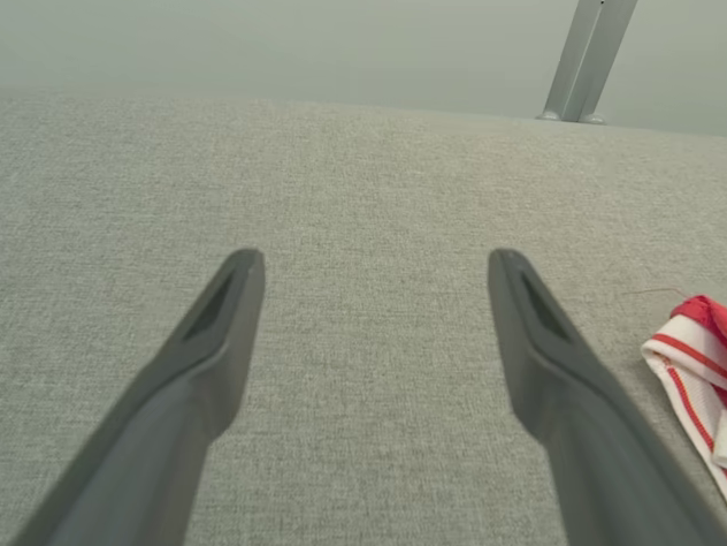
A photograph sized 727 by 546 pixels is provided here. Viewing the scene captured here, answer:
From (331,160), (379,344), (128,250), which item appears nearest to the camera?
(379,344)

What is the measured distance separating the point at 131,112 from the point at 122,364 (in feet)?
0.733

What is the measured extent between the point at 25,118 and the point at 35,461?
261 mm

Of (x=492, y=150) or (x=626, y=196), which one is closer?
(x=626, y=196)

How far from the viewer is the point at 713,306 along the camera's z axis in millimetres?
224

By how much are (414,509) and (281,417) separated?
0.054 metres

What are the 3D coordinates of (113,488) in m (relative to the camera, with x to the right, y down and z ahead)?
(-0.028, 0.024, 0.064)

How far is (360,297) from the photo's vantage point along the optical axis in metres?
0.245

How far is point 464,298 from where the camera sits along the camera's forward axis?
25.2cm

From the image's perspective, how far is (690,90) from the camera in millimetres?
764

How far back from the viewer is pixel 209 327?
0.086 m

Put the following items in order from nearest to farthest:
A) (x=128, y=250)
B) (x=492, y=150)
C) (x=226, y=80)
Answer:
(x=128, y=250) < (x=492, y=150) < (x=226, y=80)

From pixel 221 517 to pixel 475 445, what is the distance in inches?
3.43

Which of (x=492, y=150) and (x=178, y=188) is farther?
(x=492, y=150)

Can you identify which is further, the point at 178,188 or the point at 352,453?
the point at 178,188

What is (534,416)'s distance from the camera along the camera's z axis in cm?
8.4

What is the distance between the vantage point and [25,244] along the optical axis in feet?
0.826

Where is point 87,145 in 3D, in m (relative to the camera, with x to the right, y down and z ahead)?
(-0.162, -0.075, 0.324)

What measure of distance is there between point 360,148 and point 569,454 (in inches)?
11.76

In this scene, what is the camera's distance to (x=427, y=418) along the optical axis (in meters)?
0.206

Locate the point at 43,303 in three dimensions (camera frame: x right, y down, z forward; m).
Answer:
(-0.130, 0.012, 0.227)

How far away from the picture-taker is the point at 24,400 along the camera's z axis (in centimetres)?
19.4

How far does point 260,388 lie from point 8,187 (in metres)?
0.189
